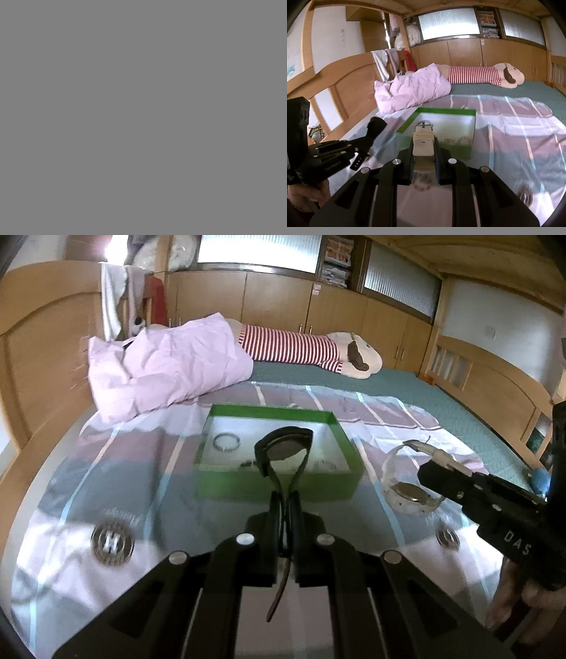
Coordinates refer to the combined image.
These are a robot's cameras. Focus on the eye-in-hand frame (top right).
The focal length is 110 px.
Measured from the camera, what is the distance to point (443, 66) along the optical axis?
3.311ft

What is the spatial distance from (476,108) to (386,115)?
560 mm

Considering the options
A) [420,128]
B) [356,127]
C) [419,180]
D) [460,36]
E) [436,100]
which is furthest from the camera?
[460,36]

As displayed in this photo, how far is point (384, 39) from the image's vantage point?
2101 mm

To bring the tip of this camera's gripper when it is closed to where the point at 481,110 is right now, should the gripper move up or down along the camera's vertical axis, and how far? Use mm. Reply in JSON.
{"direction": "up", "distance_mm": 52}

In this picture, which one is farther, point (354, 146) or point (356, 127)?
point (356, 127)

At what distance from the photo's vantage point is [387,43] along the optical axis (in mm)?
2254

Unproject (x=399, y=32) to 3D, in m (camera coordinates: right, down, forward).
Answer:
(-0.322, -1.026, 1.059)

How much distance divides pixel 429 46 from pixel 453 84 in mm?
572

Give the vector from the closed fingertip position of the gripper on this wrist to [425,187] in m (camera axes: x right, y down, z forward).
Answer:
(0.001, 0.170, 0.118)

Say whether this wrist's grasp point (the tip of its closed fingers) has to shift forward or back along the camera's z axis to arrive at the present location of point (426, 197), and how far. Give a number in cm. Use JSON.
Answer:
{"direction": "forward", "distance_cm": 9.3}

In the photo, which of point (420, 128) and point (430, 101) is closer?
point (420, 128)

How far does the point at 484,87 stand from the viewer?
0.806 metres

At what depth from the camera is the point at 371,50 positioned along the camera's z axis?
1820 millimetres

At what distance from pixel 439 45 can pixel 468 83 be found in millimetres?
572

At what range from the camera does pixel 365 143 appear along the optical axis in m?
0.160

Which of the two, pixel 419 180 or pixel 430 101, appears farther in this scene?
pixel 430 101

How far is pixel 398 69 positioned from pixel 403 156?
1012 mm

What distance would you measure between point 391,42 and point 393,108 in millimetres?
1147

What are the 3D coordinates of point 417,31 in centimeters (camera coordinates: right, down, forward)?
(-8.9, -101.5, 103.2)

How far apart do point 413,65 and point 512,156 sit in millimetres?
1284

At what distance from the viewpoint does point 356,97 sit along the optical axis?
23.36 inches

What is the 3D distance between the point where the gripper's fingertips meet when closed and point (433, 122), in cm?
38.1

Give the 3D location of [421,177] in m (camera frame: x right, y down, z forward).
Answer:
(-0.009, 0.190, 0.279)

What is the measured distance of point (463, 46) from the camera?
37.82 inches

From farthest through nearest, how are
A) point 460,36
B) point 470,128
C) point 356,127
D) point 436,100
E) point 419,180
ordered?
1. point 460,36
2. point 436,100
3. point 356,127
4. point 470,128
5. point 419,180

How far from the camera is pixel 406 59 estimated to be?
109.8cm
